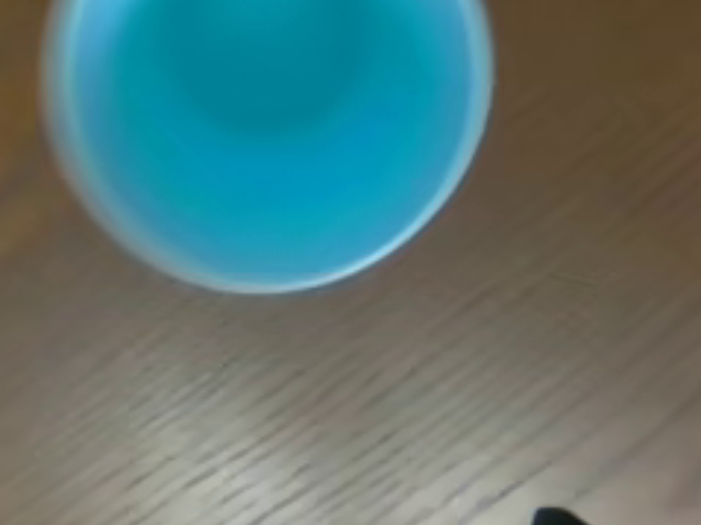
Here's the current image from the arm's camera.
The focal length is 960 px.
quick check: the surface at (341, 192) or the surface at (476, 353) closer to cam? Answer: the surface at (341, 192)
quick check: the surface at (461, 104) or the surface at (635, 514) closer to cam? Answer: the surface at (461, 104)
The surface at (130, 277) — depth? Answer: 10.3 in
